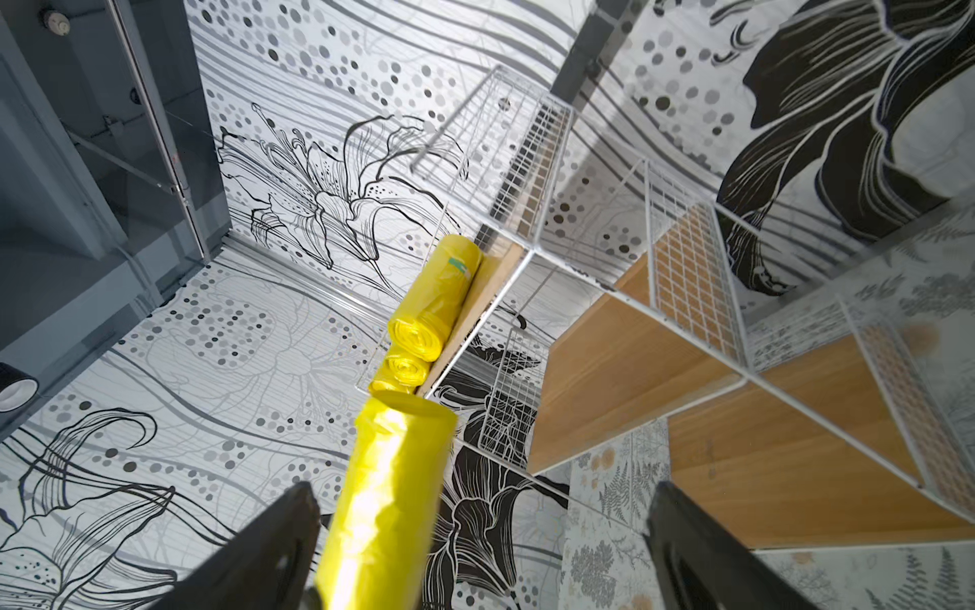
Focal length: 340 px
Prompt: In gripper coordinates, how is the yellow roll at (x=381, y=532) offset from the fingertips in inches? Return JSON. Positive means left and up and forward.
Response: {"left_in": 1.7, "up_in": -2.1, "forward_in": 1.0}

